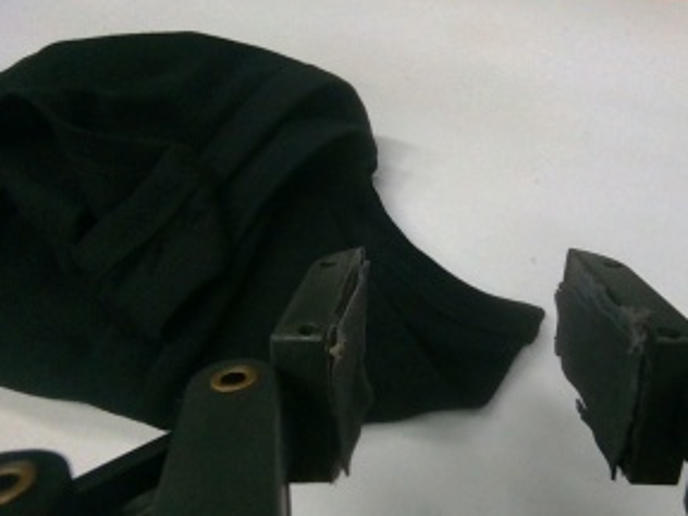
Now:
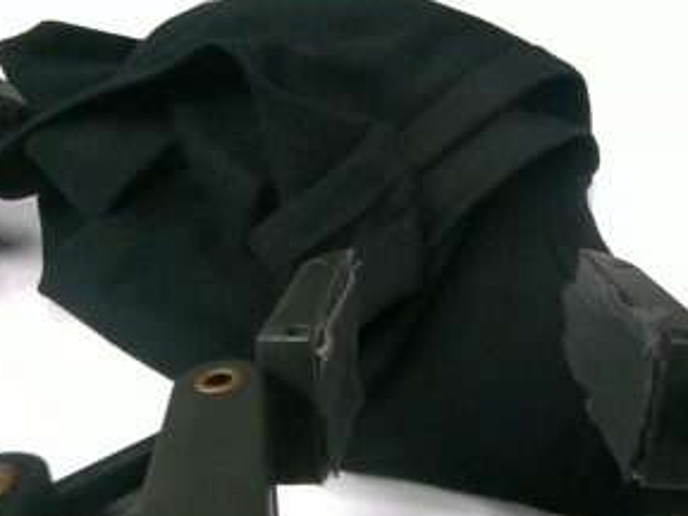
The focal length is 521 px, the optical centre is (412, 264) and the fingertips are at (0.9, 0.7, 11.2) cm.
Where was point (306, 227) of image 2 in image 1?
[120, 238]
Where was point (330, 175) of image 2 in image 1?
[135, 192]
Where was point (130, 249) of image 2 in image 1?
out of view
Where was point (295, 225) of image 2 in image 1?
[110, 239]
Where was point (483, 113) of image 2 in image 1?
[265, 124]
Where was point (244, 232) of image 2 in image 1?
[69, 253]
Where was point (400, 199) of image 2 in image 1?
[199, 203]
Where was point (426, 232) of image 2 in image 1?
[227, 226]
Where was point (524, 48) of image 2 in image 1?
[294, 67]
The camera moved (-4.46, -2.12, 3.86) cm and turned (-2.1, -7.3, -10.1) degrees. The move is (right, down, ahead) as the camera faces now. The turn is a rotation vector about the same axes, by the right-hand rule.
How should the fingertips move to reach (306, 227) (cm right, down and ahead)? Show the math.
In image 1: (120, 238)
Lens distortion: small
Without the rotation = (120, 238) rotated by (2.1, 7.3, 10.1) degrees = (211, 179)
Disparity in x = 211 - 306 = -95 px
Pixels from centre = 211 - 412 = -201 px
Depth = (focal length × move right - pixels from centre × move ahead) / disparity = (521 × (-4.46) - (-201) × 3.86) / (-95) = (-2323.66 - (-775.86)) / (-95) = -1547.8 / (-95) = 16.3 cm
Right of the camera = (x - centre x) × depth / focal length = (306 - 412) × 16.3 / 521 = -3.3 cm
Down from the camera = (y - centre y) × depth / focal length = (227 - 264) × 16.3 / 521 = -1.2 cm
Offset = (right, down, depth) - fingertips = (-3.3, -1.2, 16.3) - (0.9, 0.7, 11.2) = (-4.2, -1.9, 5.1) cm
Would closing now pinch that exact spot? no
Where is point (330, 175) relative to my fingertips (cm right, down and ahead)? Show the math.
In image 1: (135, 192)
Lens distortion: small
Without the rotation = (135, 192) rotated by (2.1, 7.3, 10.1) degrees = (231, 137)
Disparity in x = 231 - 330 = -99 px
Pixels from centre = 231 - 412 = -181 px
Depth = (focal length × move right - pixels from centre × move ahead) / disparity = (521 × (-4.46) - (-181) × 3.86) / (-99) = (-2323.66 - (-698.66)) / (-99) = -1625 / (-99) = 16.4 cm
Right of the camera = (x - centre x) × depth / focal length = (330 - 412) × 16.4 / 521 = -2.6 cm
Down from the camera = (y - centre y) × depth / focal length = (175 - 264) × 16.4 / 521 = -2.8 cm
Offset = (right, down, depth) - fingertips = (-2.6, -2.8, 16.4) - (0.9, 0.7, 11.2) = (-3.5, -3.5, 5.2) cm
Would closing now pinch that exact spot? no
